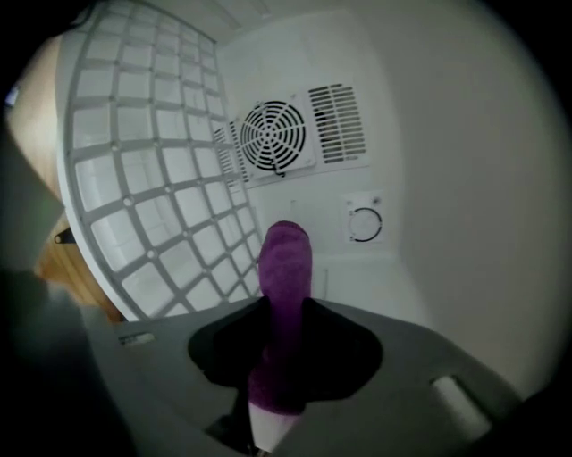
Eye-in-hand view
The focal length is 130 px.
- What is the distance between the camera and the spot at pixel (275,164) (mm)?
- Approximately 149 millimetres.
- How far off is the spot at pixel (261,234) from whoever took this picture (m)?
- Approximately 0.204 metres.
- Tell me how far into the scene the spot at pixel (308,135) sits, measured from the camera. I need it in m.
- Approximately 0.128 metres.
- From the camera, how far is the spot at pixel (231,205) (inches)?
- Approximately 5.6 inches.
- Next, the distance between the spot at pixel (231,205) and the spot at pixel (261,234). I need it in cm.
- Approximately 7.4 centimetres.
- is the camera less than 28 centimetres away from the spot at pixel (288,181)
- Yes.
